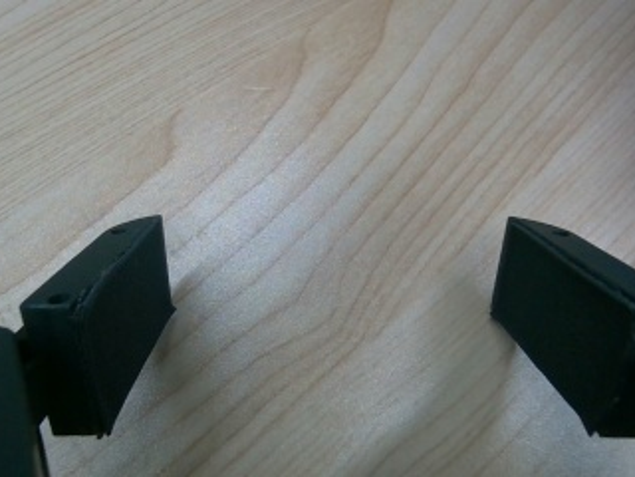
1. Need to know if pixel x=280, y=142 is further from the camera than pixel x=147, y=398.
Yes.
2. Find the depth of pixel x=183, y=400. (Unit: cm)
9.3
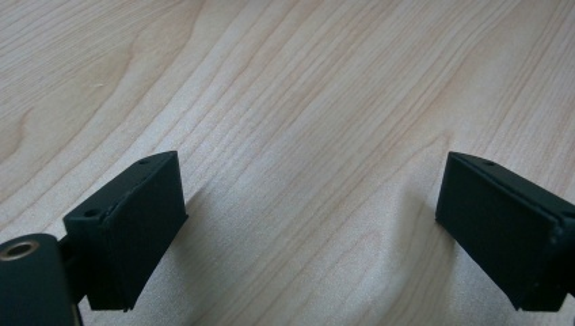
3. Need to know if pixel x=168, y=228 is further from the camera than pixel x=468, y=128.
No.
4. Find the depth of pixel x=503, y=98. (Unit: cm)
12.1
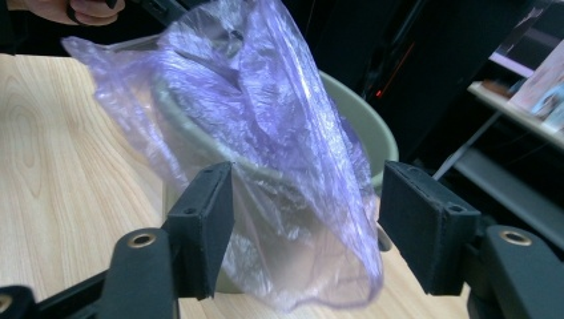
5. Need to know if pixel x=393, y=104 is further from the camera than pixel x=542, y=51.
Yes.
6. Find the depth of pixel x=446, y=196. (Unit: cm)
7.4
